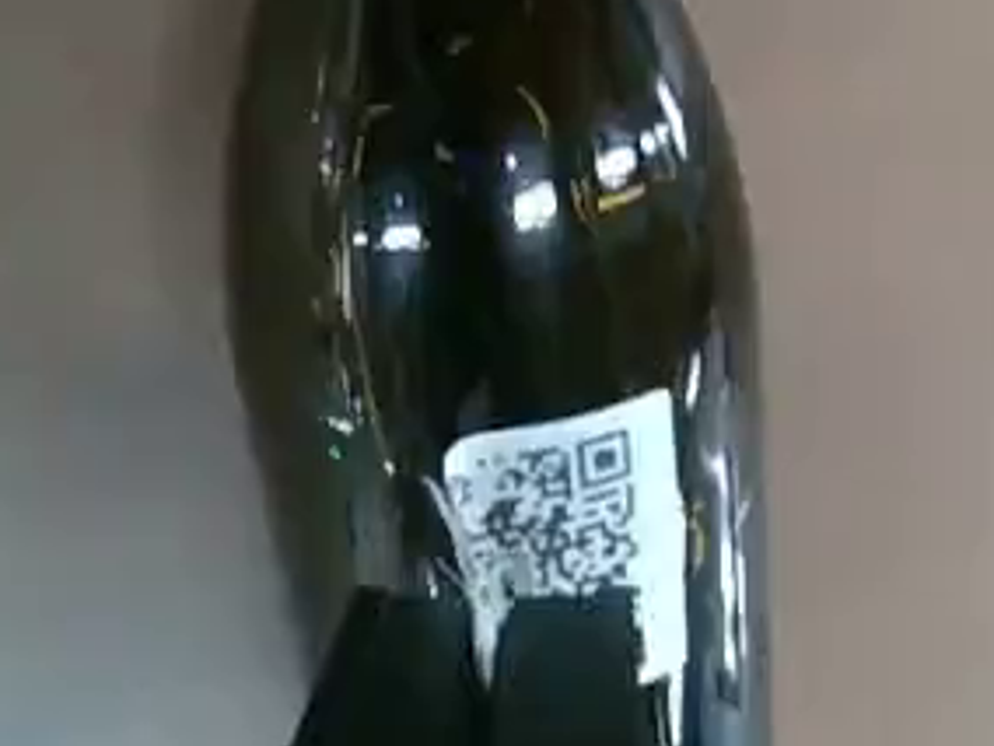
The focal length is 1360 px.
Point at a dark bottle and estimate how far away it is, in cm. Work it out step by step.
Location: (488, 229)
Opposite edges: (244, 83), (706, 69)
Apparent span = √((706 − 244)² + (83 − 69)²) = 462 px
Physical span ≈ 6.9 cm
Depth = focal length × physical span ÷ apparent span = 1360 × 6.9 ÷ 462 = 20.3 cm
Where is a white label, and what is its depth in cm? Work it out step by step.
Location: (565, 502)
Opposite edges: (459, 558), (685, 532)
Apparent span = √((685 − 459)² + (558 − 532)²) = 227 px
Physical span ≈ 3.4 cm
Depth = focal length × physical span ÷ apparent span = 1360 × 3.4 ÷ 227 = 20.4 cm
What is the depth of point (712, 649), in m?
0.219
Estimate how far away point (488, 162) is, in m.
0.188
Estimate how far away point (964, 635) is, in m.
0.367
